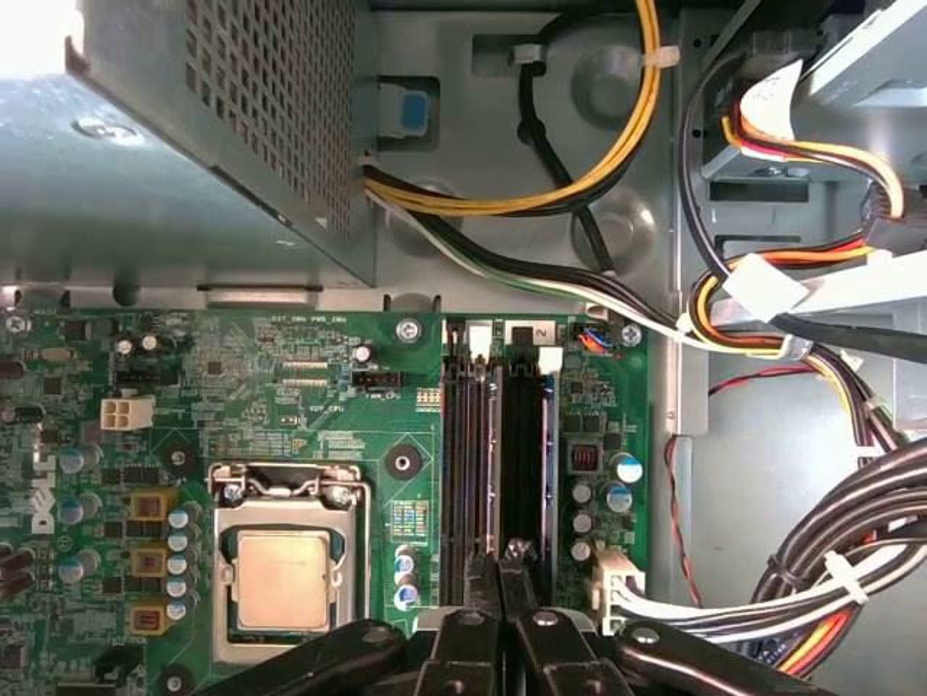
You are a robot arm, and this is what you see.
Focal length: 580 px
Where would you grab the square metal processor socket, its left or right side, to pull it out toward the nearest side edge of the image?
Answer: left
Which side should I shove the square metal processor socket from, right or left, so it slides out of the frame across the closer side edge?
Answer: right
